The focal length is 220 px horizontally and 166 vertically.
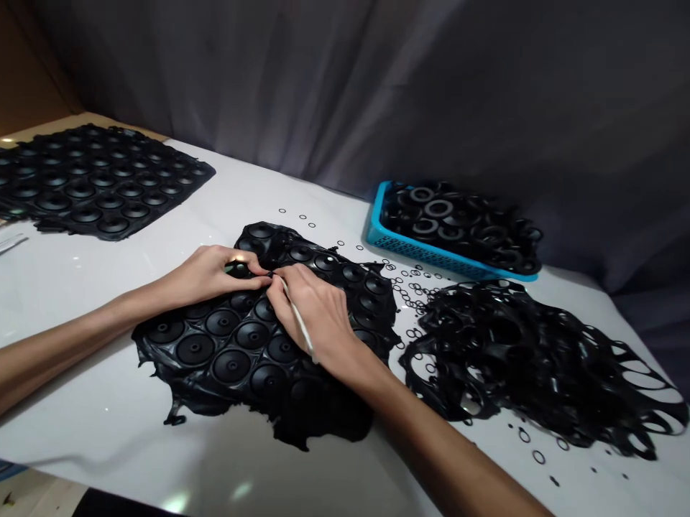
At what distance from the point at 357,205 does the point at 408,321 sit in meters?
0.305

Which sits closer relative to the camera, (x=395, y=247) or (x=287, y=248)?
(x=287, y=248)

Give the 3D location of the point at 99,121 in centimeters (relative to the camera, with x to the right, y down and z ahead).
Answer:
(-46.4, -35.9, 31.9)

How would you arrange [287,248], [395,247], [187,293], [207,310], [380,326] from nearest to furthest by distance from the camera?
[187,293] < [207,310] < [380,326] < [287,248] < [395,247]

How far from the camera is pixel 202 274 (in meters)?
0.190

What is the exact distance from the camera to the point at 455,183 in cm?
47.0

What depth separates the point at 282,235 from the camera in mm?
321

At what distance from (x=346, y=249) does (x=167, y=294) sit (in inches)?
11.36

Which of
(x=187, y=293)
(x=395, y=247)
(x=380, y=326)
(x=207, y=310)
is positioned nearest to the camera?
(x=187, y=293)

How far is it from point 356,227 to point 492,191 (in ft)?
0.751

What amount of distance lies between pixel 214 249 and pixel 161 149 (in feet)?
1.200

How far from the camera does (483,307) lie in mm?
390

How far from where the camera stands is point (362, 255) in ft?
1.332

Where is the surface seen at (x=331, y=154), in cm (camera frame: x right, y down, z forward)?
(-2.6, -25.6, 43.2)

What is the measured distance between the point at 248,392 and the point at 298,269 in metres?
0.170

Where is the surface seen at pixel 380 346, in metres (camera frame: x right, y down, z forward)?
(0.038, 0.133, 0.281)

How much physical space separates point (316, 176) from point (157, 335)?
18.13 inches

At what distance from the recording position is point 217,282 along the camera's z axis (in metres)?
0.205

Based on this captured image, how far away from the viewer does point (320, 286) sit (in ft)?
0.746

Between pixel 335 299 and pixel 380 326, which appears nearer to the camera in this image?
pixel 335 299

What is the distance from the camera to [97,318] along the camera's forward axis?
132 mm

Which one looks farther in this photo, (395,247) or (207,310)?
(395,247)

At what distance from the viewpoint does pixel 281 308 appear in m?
0.231
